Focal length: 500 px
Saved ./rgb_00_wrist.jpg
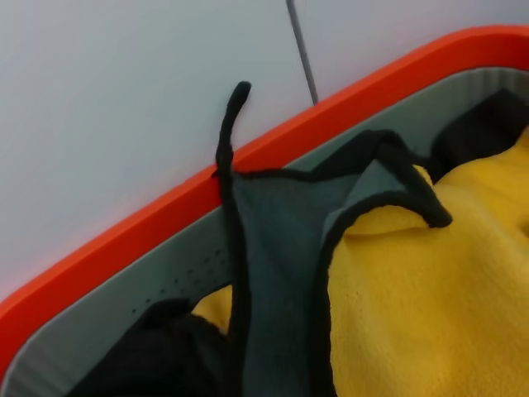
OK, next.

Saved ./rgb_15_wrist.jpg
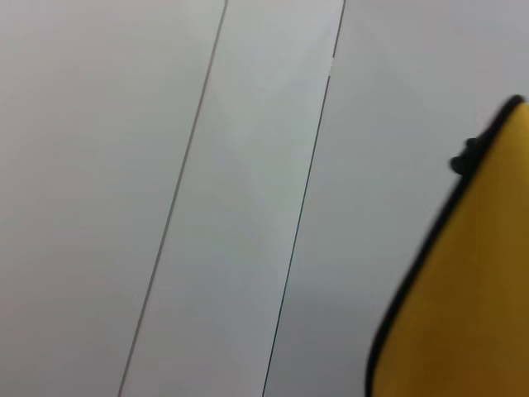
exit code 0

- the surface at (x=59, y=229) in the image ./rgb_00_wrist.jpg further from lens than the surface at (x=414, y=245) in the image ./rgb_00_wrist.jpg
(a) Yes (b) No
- a
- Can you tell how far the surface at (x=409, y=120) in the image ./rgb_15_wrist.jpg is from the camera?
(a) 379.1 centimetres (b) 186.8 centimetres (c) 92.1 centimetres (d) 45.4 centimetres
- c
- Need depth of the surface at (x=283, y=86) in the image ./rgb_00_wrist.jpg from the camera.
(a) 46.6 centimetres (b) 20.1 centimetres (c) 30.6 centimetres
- c
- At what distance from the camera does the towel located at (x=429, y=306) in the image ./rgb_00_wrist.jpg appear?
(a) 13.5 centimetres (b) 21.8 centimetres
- b
